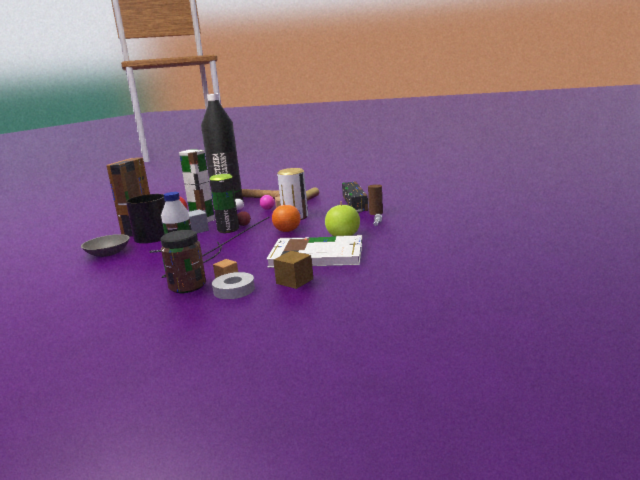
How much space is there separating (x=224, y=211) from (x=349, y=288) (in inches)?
18.08

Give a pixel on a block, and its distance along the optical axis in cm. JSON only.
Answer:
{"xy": [225, 267], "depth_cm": 90.5}

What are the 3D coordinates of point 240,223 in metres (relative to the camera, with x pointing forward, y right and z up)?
(1.239, -0.195, 0.040)

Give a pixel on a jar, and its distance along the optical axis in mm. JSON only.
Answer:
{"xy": [183, 261], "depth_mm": 860}

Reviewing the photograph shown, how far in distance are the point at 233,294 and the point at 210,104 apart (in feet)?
2.368

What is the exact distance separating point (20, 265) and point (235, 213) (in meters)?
0.478

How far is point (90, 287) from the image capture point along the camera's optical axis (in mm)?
946

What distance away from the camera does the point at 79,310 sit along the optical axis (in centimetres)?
85.1

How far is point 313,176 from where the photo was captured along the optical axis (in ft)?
5.799

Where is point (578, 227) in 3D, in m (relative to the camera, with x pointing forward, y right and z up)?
(1.041, 0.532, 0.026)

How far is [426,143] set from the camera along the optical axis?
2.267 meters

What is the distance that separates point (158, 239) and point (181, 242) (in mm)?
362

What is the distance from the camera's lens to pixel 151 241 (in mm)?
1180

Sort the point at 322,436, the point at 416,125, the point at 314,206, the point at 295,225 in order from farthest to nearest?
the point at 416,125 → the point at 314,206 → the point at 295,225 → the point at 322,436

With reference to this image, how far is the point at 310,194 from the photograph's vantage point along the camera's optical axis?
1.435 m

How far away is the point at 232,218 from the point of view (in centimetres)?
119.6

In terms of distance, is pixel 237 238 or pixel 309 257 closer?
pixel 309 257

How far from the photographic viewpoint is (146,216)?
116.1cm

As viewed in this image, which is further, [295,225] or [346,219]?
[295,225]
